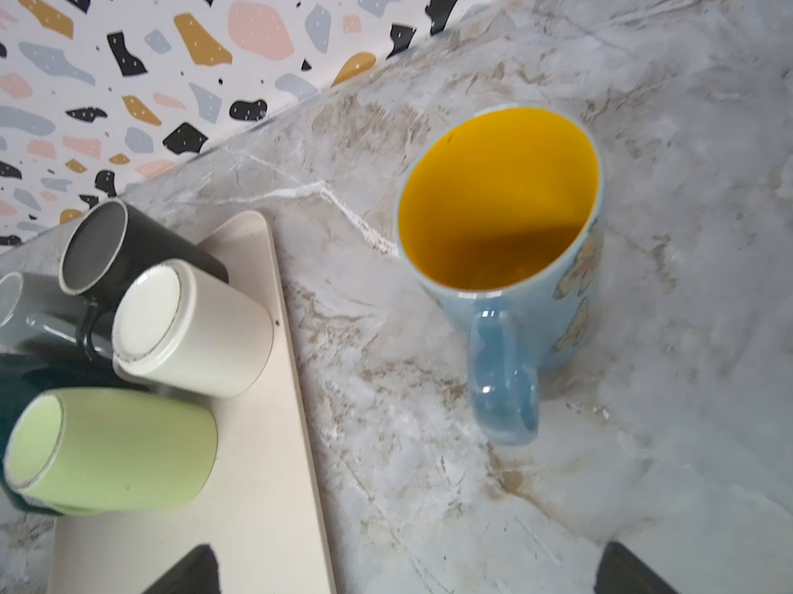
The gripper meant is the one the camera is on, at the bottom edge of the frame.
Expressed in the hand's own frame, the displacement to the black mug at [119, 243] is 8.5 in to the left, 0.9 in up and 8.8 in forward.
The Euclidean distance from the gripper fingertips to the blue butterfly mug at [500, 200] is 6.9 in.
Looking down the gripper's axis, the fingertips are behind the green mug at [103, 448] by 5.1 in.
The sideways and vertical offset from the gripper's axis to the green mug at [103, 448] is 7.7 in to the left and 3.1 in down.
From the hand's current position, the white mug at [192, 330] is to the left.
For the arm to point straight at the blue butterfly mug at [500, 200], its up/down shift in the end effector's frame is 2.3 in up.
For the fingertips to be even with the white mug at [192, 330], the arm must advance 6.9 in.
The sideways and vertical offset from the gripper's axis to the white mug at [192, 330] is 5.8 in to the left and 0.8 in down.
